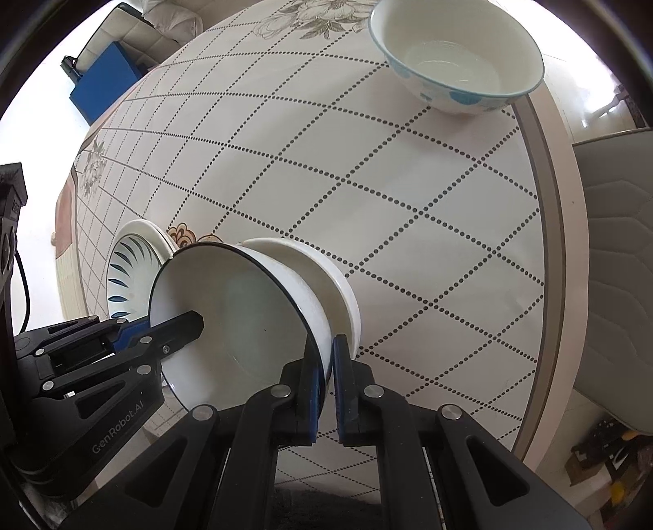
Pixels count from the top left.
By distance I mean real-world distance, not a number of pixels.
Length of the straight line joining the spot at pixel 427,82 and the spot at pixel 227,306? Use a full sentence.
The distance of the spot at pixel 427,82 from the spot at pixel 227,306 is about 18.3 centimetres.

How far does the camera sit from the spot at pixel 239,144? Use a full sentence.
From where the picture was taken, the spot at pixel 239,144 is about 20.2 centimetres away.

Which is at a greater distance from the camera, the spot at pixel 361,293 or the spot at pixel 208,287? Use a full sentence.
Measured from the camera, the farther of the spot at pixel 361,293 and the spot at pixel 208,287 is the spot at pixel 361,293.

Please report the distance between the lens and the spot at pixel 227,306. Use a full sentence.
From where the picture was taken, the spot at pixel 227,306 is about 15.7 centimetres away.

How far is the spot at pixel 192,415 from me, looking through this camera? Use a full sentence.
From the viewpoint of this photo, the spot at pixel 192,415 is 6.1 centimetres away.

Is the spot at pixel 405,105 further away from the camera than the spot at pixel 427,82? (yes/no)
yes

need distance the spot at pixel 192,415 to the spot at pixel 239,144
Use a full sentence.
The segment joining the spot at pixel 192,415 and the spot at pixel 239,144 has a length of 22.1 centimetres.

